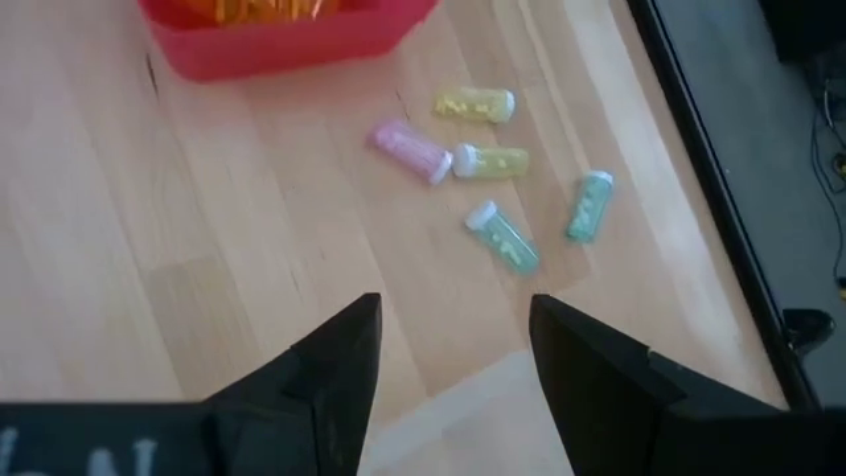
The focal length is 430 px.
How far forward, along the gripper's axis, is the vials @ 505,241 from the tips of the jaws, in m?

Around 0.22 m.

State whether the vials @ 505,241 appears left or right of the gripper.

Right.

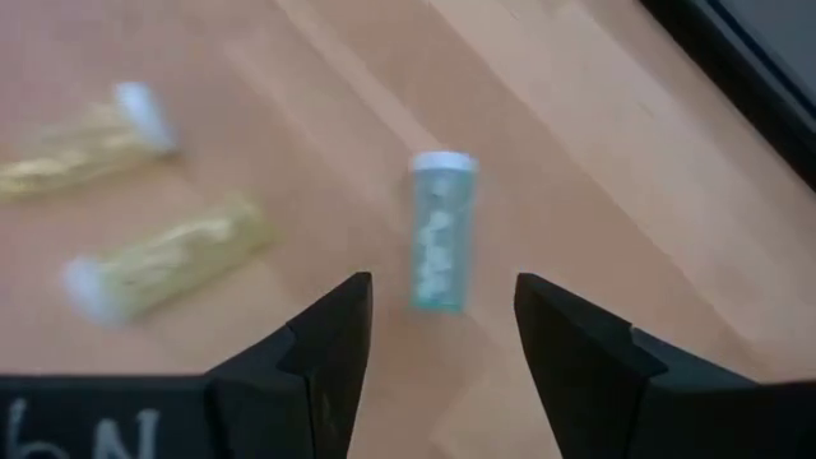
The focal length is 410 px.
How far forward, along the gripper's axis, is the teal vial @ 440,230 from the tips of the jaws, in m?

Around 0.06 m.

